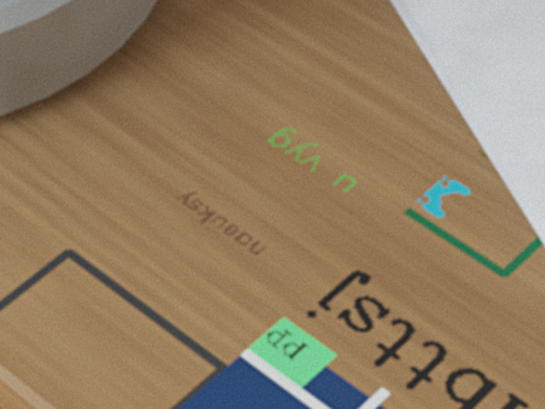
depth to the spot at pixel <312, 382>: 42.5 centimetres
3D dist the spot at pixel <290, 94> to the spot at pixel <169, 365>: 9.0 centimetres
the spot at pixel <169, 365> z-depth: 42.8 centimetres
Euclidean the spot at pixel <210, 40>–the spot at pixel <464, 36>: 6.7 centimetres
